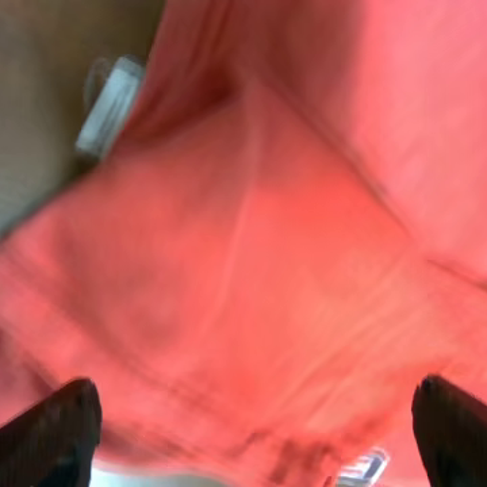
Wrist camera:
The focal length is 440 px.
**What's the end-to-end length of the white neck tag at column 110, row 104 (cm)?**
It's 3.9cm long.

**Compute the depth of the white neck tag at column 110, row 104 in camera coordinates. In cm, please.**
It's about 16.4cm away.

